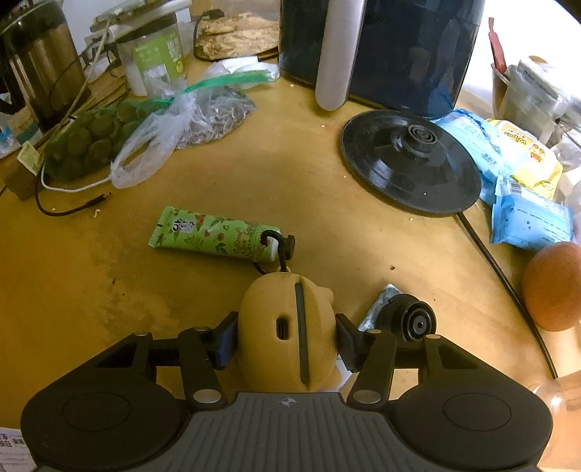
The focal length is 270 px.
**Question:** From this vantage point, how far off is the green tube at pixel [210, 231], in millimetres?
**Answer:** 182 millimetres.

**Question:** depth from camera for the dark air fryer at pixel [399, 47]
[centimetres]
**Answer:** 20.9 centimetres.

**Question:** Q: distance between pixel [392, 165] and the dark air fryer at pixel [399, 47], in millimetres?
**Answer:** 142 millimetres.

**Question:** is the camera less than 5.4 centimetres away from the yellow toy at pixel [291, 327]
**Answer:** No.

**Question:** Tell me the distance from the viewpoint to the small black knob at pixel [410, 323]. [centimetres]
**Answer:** 14.4 centimetres.

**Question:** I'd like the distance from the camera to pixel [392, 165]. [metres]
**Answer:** 0.221 metres.

